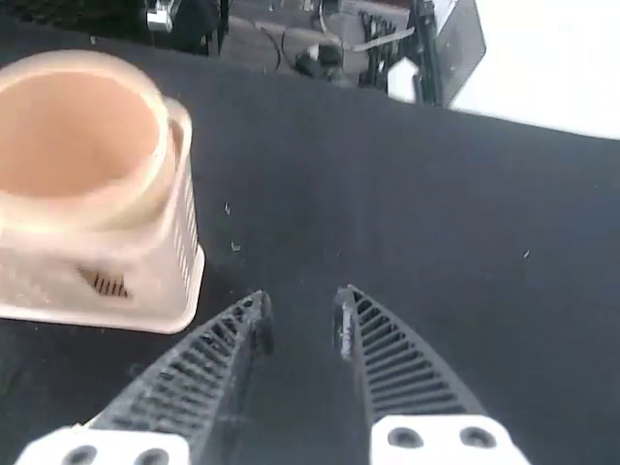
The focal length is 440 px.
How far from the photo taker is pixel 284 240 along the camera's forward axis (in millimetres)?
339

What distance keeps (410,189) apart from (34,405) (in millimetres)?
312

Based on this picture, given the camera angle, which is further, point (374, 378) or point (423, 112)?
point (423, 112)

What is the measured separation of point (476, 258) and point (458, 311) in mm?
50

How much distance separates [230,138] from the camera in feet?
1.21

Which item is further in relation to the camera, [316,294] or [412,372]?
[316,294]

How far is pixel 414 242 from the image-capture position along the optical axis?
14.10 inches

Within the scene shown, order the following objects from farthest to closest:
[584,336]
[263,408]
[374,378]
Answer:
[584,336]
[263,408]
[374,378]

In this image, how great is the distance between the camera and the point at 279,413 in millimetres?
292

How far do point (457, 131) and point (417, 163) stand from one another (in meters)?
0.06

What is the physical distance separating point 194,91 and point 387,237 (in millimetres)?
207

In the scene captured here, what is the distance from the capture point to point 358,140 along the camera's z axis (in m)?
0.39

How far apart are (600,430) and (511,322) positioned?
0.323 feet

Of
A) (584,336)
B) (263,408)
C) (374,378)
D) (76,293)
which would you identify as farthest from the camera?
(584,336)

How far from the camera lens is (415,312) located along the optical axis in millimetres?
335

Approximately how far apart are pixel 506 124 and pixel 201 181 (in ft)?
0.97

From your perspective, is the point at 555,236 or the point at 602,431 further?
the point at 555,236

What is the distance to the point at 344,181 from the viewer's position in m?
0.37

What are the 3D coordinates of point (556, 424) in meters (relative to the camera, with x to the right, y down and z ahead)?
(0.184, 0.144, 0.321)

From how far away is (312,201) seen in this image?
1.171 feet

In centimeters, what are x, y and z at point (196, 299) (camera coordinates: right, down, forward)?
(-7.5, 5.1, 30.4)

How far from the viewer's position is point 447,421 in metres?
0.08

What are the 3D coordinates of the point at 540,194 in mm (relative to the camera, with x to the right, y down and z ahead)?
(213, -29, 399)
